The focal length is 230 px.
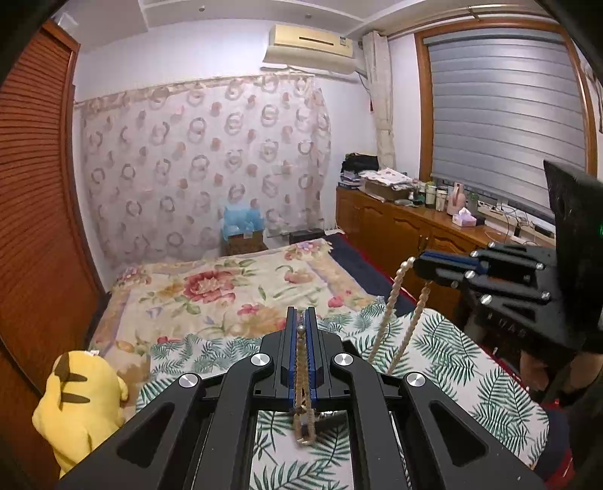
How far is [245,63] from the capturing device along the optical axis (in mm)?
1456

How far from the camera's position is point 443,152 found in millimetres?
1539

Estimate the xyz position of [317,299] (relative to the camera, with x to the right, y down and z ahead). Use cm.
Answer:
(7.2, 19.2, 102.1)

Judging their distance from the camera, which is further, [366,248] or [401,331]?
[366,248]

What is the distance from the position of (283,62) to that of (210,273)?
6.262ft

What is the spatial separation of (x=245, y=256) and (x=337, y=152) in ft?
4.798

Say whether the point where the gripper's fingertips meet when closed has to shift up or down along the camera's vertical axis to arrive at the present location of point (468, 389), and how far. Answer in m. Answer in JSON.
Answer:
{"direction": "down", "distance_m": 0.214}

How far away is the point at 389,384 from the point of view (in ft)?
0.234

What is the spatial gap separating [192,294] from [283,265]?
0.523m

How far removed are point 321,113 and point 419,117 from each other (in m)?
0.912

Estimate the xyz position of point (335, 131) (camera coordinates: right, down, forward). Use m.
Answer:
(0.339, -1.236, 2.037)

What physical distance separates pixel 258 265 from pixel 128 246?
1372 millimetres

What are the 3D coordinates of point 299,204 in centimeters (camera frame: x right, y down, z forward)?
(-1.7, -50.1, 217.7)

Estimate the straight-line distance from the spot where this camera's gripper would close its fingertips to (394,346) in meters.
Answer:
0.378

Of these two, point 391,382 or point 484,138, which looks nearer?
point 391,382

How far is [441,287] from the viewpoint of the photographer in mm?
1340

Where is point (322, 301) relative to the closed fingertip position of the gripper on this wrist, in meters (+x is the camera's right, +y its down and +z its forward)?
(0.095, 0.164, 0.878)

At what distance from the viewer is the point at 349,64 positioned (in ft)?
5.519

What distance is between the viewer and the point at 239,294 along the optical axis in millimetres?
1058

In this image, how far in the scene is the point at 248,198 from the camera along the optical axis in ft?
6.606

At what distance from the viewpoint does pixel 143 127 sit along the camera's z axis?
4.415ft

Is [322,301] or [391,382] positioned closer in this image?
[391,382]

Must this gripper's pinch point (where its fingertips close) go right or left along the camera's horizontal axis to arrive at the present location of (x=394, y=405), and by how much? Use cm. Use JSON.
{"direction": "right", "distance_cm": 3.3}

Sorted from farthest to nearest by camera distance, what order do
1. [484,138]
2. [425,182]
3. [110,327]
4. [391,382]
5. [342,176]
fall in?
[342,176] > [425,182] > [484,138] > [110,327] > [391,382]

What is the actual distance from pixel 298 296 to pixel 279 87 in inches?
71.15

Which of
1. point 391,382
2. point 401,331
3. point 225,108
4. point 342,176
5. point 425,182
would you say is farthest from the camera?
point 342,176

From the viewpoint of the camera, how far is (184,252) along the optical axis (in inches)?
76.03
